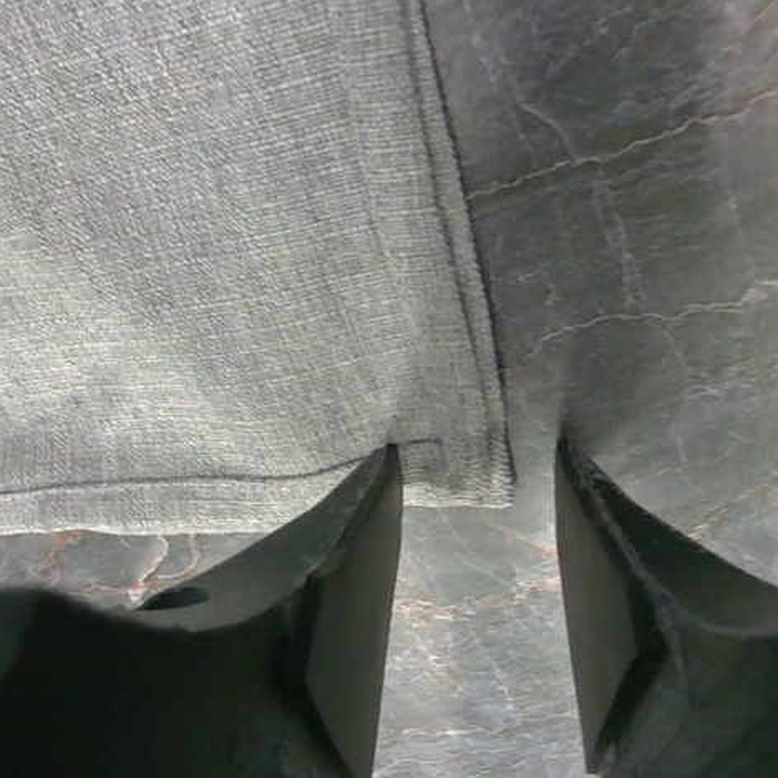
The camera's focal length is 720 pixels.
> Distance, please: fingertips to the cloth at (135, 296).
approx. 78 mm
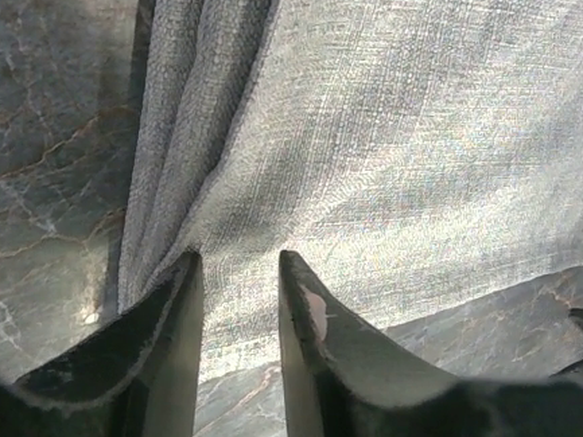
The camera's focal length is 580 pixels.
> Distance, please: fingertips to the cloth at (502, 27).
approx. 100 mm
